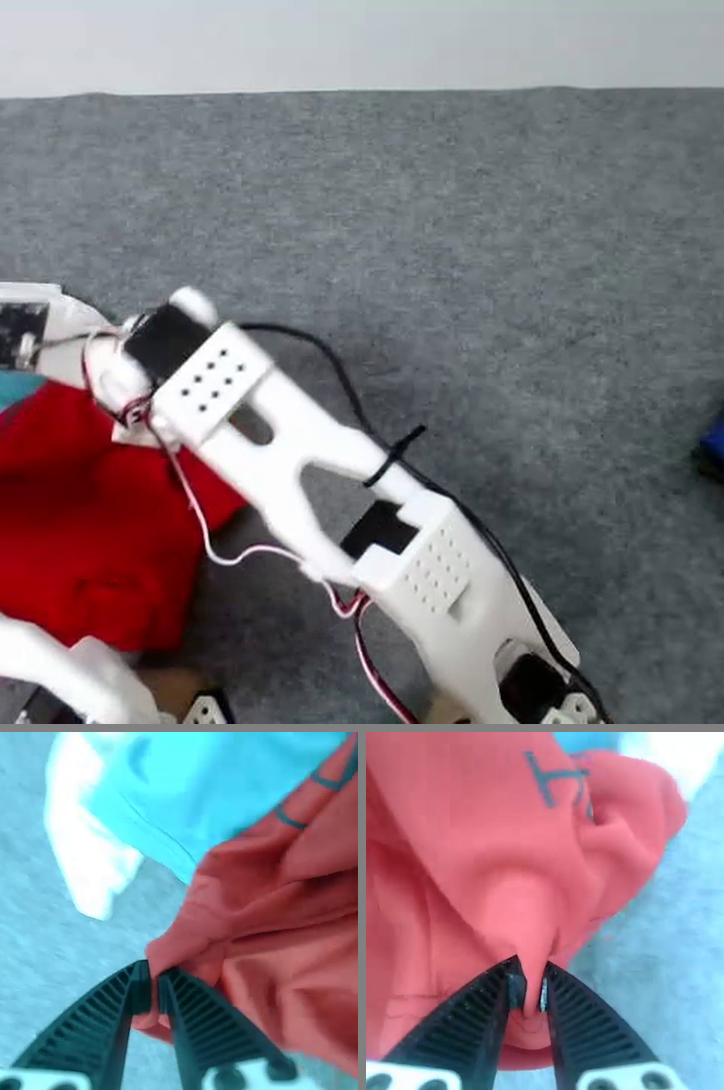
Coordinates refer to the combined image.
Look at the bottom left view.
**Question:** distance from camera to the teal shirt at 195,784? (Unit: centimeters) Leave out the unit.
**Answer:** 17.0

**Question:** Is the point at 284,1064 more in the foreground than the point at 38,992?
**Answer:** Yes.

**Question:** So which is further, the point at 97,933 or the point at 146,828?
**Answer:** point at 97,933

**Question:** Tell me how far into the scene the point at 264,775 sits, measured from the camera. (Unit: centimeters) Leave out the unit.
**Answer:** 15.7

